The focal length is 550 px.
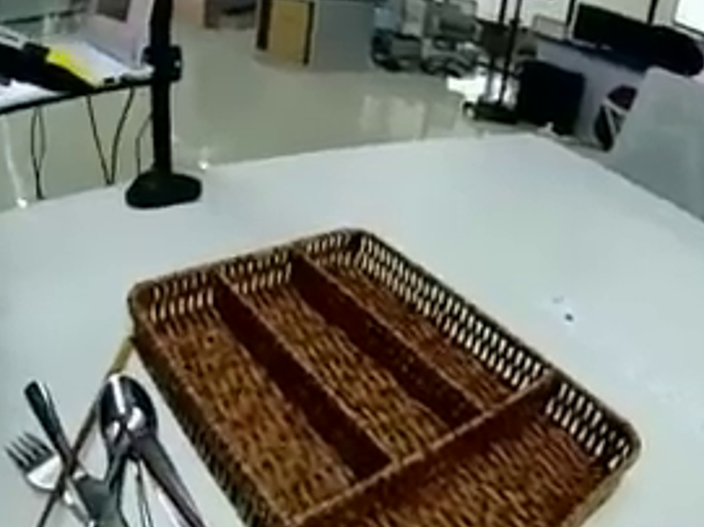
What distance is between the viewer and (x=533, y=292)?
747mm

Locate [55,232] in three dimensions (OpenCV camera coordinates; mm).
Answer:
(-423, -54, 710)

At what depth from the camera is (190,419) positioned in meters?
0.420

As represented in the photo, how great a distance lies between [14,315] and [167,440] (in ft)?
0.885

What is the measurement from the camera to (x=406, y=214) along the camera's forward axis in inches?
36.27

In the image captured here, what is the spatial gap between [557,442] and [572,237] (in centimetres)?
57.4

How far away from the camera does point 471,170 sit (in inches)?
47.48

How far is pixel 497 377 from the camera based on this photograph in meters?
0.525

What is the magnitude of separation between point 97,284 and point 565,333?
22.96 inches

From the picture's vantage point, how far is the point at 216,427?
394 millimetres

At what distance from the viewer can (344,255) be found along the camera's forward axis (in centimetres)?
65.5

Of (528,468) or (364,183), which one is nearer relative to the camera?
(528,468)

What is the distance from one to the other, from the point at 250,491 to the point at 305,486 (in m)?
0.053

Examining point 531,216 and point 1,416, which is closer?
point 1,416

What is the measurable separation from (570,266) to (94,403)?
0.723m

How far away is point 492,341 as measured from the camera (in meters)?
0.540

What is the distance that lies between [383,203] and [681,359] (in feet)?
1.785

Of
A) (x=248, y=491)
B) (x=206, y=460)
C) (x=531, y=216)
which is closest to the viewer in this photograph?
(x=248, y=491)

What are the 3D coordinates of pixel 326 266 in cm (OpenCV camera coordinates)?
(-3.0, 0.3, 63.3)

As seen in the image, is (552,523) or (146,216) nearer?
(552,523)

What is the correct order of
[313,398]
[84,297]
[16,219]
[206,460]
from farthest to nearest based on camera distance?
[16,219], [84,297], [313,398], [206,460]

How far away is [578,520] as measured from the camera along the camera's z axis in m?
0.377

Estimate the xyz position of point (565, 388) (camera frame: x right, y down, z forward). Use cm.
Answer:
(20.2, 11.3, 48.2)
